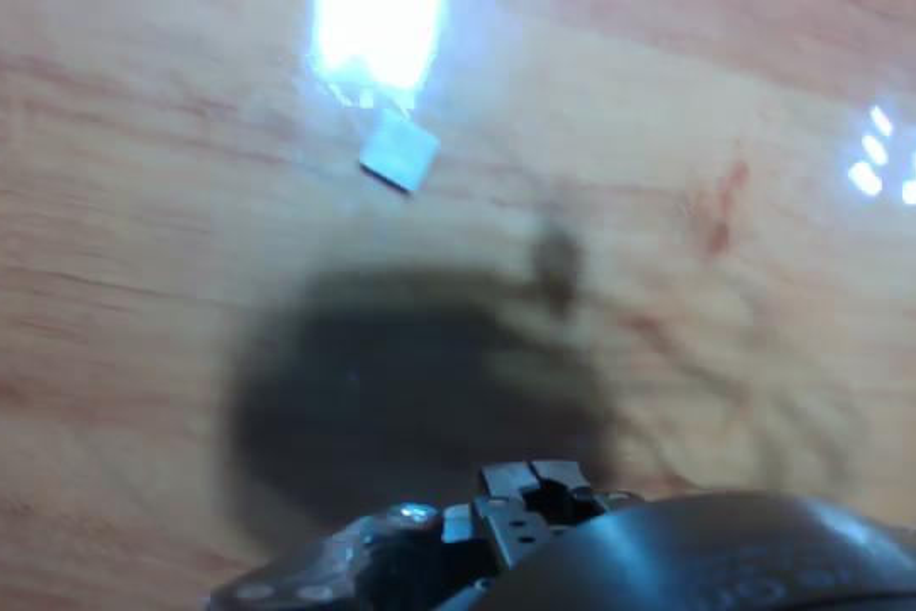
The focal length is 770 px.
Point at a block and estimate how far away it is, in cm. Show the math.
Location: (399, 151)
Opposite edges: (370, 135), (428, 168)
Apparent size = √((428 − 370)² + (168 − 135)²) = 67 px
Physical size ≈ 3.4 cm
Distance = focal length × physical size ÷ apparent size = 770 × 3.4 ÷ 67 = 39.1 cm
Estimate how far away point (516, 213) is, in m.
0.410
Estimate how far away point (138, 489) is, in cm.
43.6
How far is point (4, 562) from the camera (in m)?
0.443
